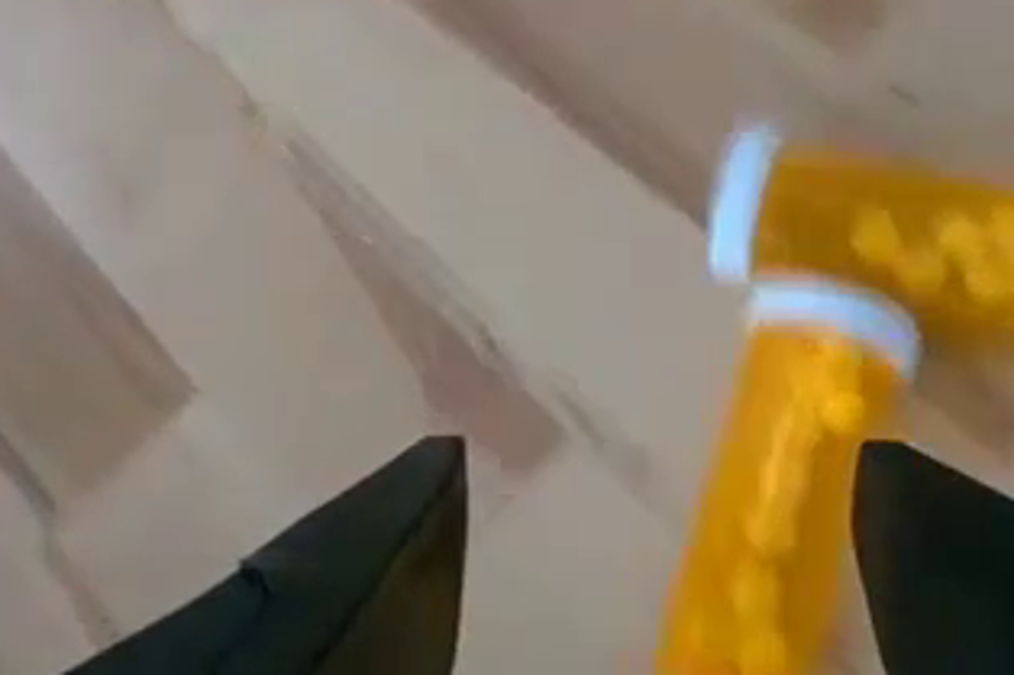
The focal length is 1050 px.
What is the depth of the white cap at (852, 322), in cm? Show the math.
Actual size ≈ 2.6 cm
Edges: (755, 291), (918, 343)
Size in the image = √((918 - 755)² + (343 - 291)²) = 171 px
Distance = focal length × actual size / size in the image = 1050 × 2.6 / 171 = 16.0 cm
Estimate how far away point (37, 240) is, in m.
0.226
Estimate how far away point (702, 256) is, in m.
0.188
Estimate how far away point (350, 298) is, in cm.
20.2
